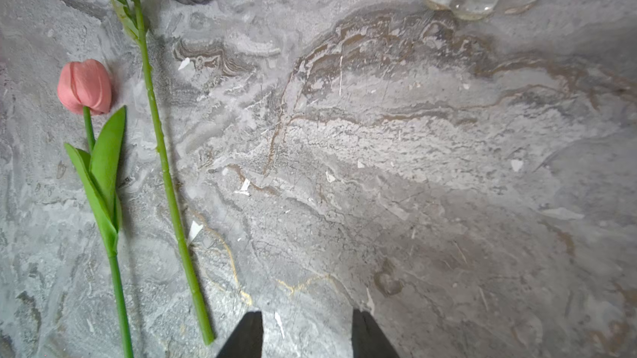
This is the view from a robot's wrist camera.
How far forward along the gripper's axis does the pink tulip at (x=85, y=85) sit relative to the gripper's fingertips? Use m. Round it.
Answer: 0.16
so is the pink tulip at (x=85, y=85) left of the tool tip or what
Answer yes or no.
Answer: yes
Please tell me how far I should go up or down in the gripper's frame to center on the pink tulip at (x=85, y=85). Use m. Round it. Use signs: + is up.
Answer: 0.06
